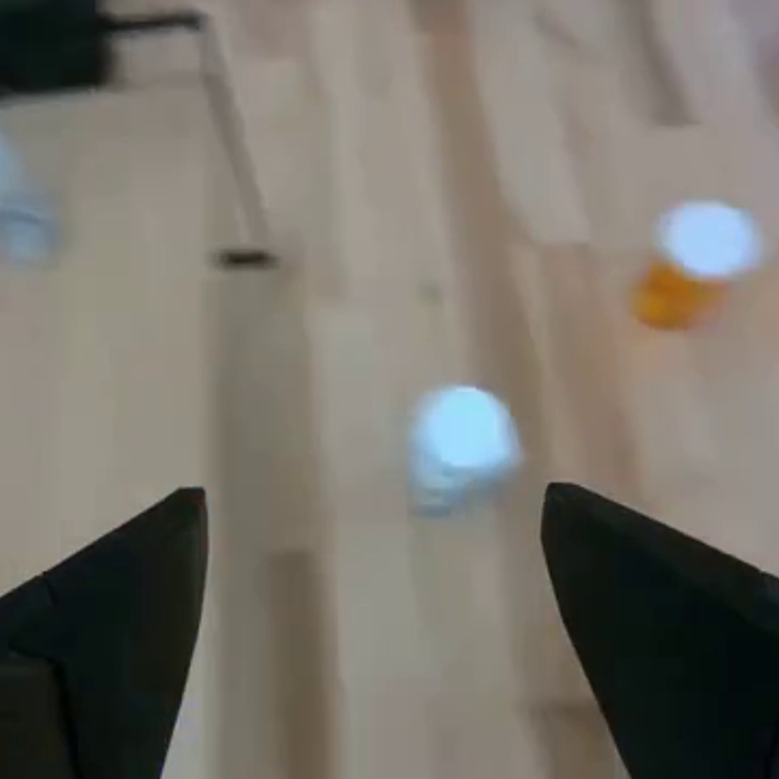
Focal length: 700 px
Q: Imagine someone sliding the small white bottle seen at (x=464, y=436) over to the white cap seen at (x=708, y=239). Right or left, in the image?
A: right
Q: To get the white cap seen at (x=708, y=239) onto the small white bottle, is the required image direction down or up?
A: down
